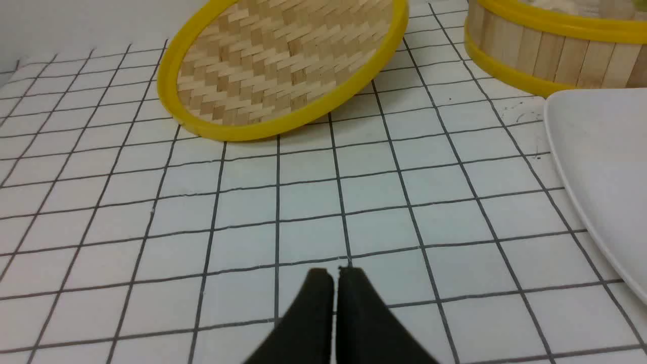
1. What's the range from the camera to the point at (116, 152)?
38.6 cm
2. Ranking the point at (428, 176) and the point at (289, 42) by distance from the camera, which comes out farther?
the point at (289, 42)
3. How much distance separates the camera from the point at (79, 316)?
26.7 cm
